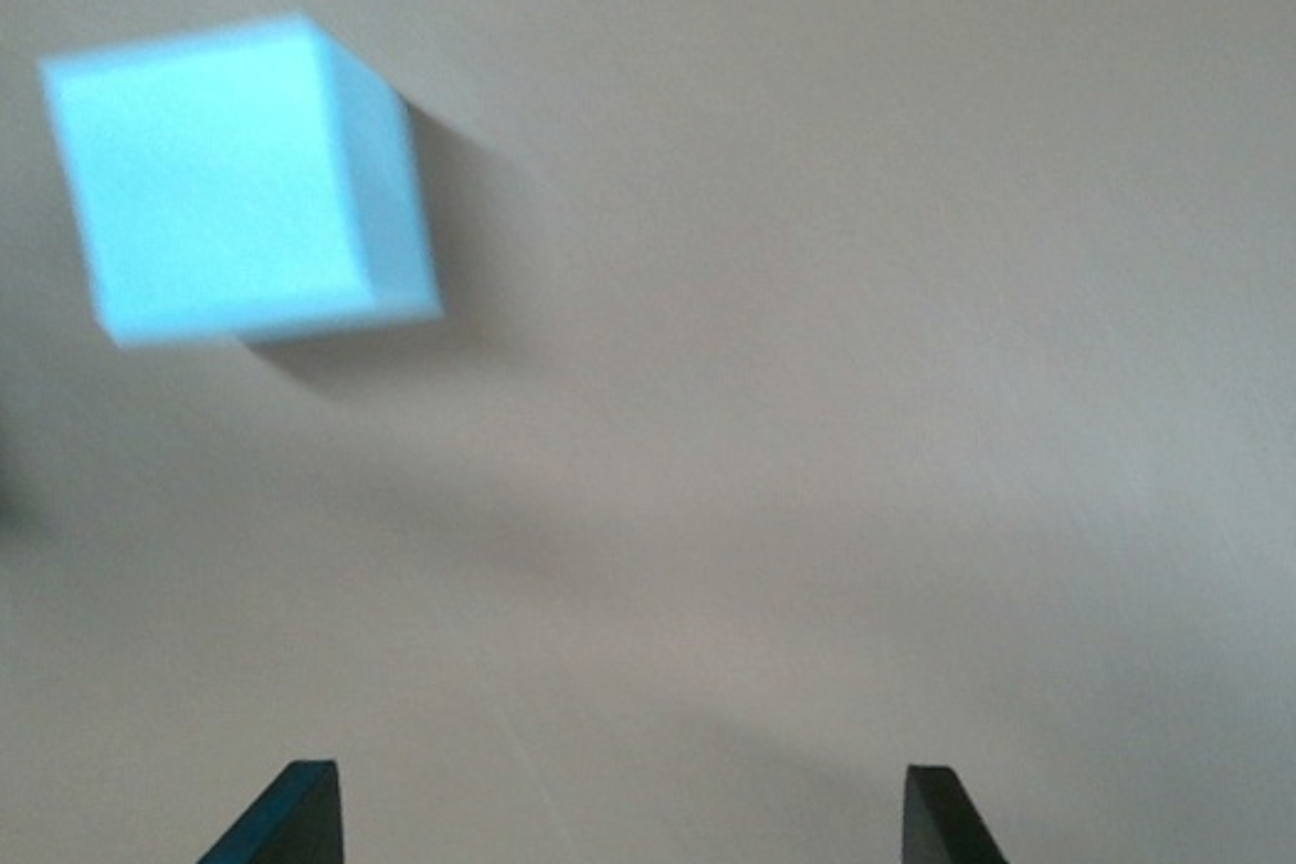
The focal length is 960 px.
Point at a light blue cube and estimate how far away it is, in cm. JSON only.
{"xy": [230, 176], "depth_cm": 20.6}
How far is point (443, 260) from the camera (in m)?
0.266
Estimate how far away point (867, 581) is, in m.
0.276
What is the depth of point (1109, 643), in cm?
27.7
